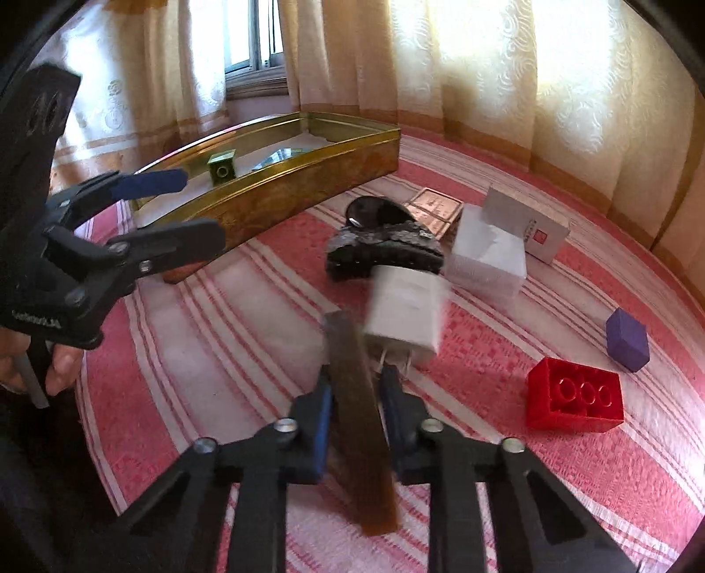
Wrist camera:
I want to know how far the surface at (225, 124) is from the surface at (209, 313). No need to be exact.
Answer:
roughly 103 centimetres
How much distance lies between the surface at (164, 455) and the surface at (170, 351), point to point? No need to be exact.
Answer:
roughly 6 centimetres
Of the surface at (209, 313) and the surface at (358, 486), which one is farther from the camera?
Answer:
the surface at (209, 313)
